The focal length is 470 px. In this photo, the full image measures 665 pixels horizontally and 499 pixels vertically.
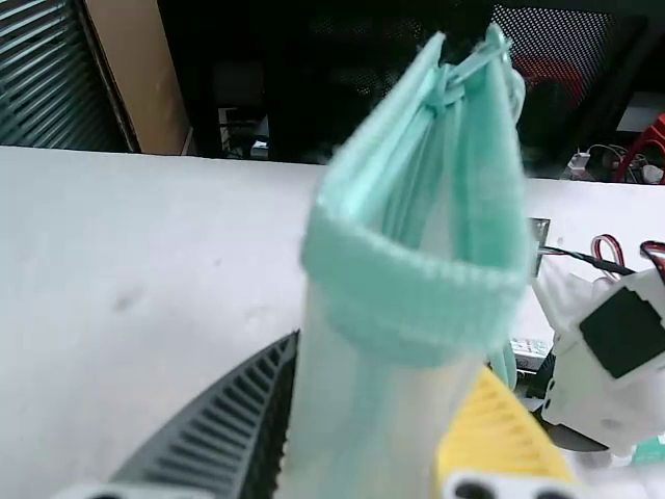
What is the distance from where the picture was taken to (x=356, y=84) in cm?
58.4

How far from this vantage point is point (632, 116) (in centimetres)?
180.1

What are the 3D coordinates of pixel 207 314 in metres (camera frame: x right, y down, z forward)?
(-0.087, 0.045, 0.326)

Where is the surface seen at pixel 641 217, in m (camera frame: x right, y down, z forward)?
(0.306, -0.032, 0.466)

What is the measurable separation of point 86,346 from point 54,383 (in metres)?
0.029

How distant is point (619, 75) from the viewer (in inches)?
21.29

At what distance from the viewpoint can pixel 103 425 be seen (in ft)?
0.849

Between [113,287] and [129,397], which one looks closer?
[129,397]

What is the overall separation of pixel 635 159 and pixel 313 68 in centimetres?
155.1

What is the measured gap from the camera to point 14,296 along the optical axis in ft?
1.064

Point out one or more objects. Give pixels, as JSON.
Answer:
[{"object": "pouch", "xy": [416, 282]}]

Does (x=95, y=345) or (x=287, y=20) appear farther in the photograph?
(x=287, y=20)

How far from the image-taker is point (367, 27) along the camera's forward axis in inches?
20.39

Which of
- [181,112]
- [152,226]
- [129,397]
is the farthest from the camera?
[181,112]

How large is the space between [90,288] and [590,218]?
0.443 m

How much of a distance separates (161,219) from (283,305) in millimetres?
144

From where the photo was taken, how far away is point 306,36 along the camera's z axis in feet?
1.746

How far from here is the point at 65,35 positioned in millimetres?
816
